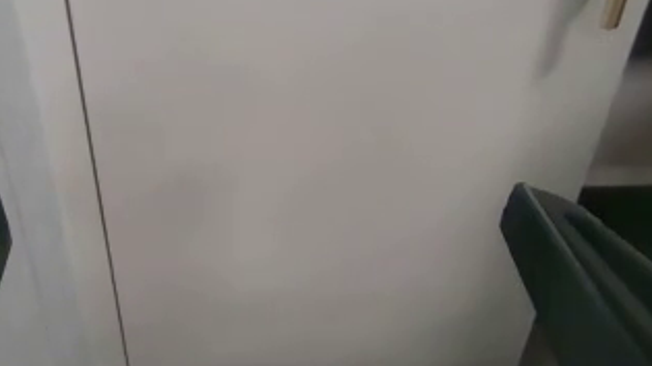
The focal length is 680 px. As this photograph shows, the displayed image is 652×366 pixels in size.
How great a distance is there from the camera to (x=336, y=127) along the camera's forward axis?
65.2 cm

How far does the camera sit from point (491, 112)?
26.57 inches

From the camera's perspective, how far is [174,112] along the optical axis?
610mm

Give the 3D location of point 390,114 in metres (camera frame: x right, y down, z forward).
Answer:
(0.056, -0.062, 0.656)

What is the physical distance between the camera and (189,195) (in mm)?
664

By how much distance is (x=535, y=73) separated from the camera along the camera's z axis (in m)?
0.66

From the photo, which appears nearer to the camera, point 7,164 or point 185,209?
point 7,164

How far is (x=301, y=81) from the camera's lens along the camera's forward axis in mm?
618

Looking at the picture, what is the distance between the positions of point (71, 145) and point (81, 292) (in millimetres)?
178

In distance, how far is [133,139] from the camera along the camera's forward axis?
2.021 feet

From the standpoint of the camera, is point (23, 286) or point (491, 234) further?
point (491, 234)

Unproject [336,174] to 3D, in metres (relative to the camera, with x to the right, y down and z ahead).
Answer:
(0.008, -0.007, 0.683)

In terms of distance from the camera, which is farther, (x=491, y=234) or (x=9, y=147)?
(x=491, y=234)

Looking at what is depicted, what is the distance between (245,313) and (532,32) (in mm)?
410

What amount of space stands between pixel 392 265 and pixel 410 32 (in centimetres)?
27.0

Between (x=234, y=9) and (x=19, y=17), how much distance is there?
0.577 feet

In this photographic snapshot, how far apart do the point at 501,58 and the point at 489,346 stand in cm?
38.4

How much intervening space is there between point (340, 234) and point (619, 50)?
0.993 ft

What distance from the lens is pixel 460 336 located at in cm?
85.7

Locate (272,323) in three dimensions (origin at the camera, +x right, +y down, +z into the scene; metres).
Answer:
(-0.064, 0.166, 0.788)

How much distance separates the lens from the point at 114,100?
1.940ft
